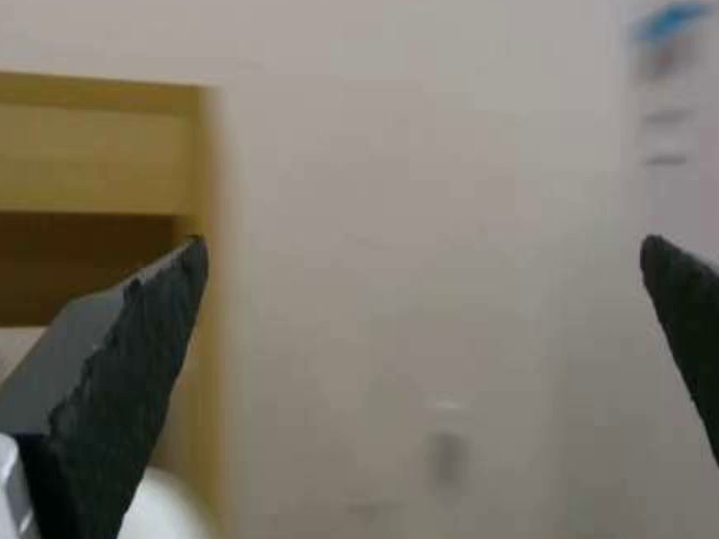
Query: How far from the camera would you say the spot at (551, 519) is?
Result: 56.1in
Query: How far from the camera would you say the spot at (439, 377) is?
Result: 52.4in
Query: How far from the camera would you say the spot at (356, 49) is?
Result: 50.6in
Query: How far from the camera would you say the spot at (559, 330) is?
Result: 55.6in
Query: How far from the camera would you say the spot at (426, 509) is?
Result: 52.2in
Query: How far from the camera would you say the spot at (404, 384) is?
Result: 51.6in
